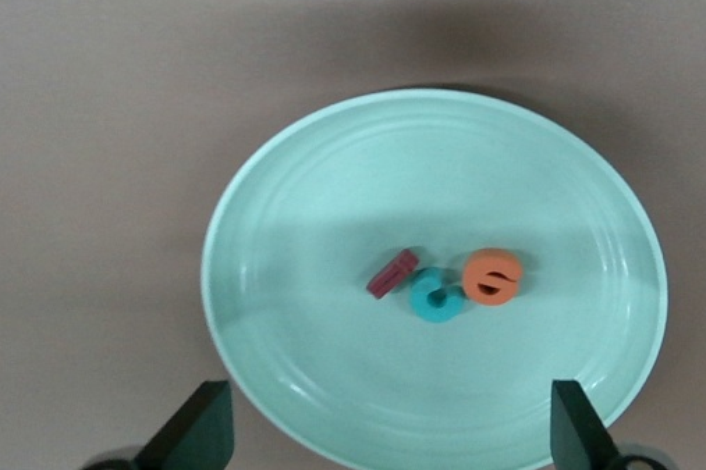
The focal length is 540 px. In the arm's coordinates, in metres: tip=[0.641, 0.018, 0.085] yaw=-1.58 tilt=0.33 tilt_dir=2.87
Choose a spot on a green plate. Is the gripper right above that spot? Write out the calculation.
Green plate: pixel (300, 212)
Going straight down, the gripper lands at: (420, 256)
Offset right in the picture ~ -0.051 m
Offset up in the picture ~ 0.022 m
Picture right, in the arm's axes = (cos(yaw), sin(yaw)) = (cos(-1.58), sin(-1.58)) = (-0.009, -1.000)
Picture up, in the arm's axes = (-sin(yaw), cos(yaw)) = (1.000, -0.009)
Move = offset right * picture right + offset up * picture up = -0.051 * (-0.009, -1.000) + 0.022 * (1.000, -0.009) = (0.022, 0.051) m
Target = tip + move = (0.641, 0.018) + (0.022, 0.051) = (0.663, 0.069) m
Distance to move = sqrt(0.022**2 + 0.051**2) = 0.056 m
Lined up (within 0.02 m)? 0.056 >= 0.02, so no
